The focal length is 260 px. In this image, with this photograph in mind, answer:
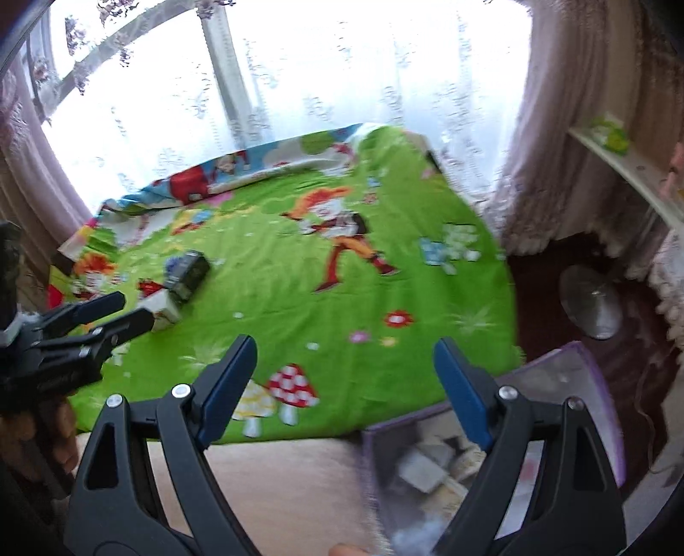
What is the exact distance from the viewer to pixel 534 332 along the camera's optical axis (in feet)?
2.733

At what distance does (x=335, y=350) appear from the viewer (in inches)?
11.65

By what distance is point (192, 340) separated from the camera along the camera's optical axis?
0.322m

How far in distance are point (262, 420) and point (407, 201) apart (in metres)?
0.368

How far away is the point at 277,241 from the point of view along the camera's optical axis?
0.433 metres

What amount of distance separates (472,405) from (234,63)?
78.5 centimetres

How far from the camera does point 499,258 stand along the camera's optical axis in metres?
0.303

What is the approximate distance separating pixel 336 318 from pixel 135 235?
0.611 metres

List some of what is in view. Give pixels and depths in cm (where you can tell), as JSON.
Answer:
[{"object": "dark box", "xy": [188, 271], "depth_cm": 36.2}, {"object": "white box", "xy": [160, 310], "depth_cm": 31.5}, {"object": "purple-rimmed bin", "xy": [598, 385]}]

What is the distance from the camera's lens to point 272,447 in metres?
0.212

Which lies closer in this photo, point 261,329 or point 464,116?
point 261,329

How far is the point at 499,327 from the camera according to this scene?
0.907ft

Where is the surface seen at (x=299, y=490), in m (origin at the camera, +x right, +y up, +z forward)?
(-0.039, -0.185, 0.157)

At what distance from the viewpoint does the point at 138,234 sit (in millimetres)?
540

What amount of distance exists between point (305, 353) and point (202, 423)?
0.792 feet

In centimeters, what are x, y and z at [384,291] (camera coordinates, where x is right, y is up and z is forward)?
(5.1, -3.1, 34.1)

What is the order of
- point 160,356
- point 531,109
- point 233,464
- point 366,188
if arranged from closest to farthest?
point 233,464, point 160,356, point 366,188, point 531,109

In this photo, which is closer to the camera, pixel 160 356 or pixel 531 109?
pixel 160 356
